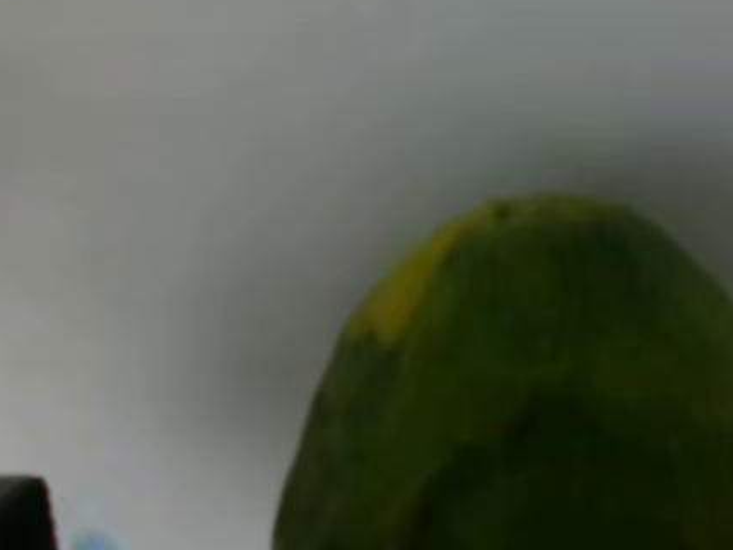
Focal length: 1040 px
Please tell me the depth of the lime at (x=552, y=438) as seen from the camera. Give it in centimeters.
10.2 centimeters
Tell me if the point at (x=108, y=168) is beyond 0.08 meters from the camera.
Yep
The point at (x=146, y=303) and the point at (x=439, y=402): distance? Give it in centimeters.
6.6 centimeters
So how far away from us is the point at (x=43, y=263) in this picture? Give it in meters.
0.158 meters
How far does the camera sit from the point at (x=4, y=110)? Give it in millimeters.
152 millimeters
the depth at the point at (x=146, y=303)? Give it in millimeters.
158 millimeters
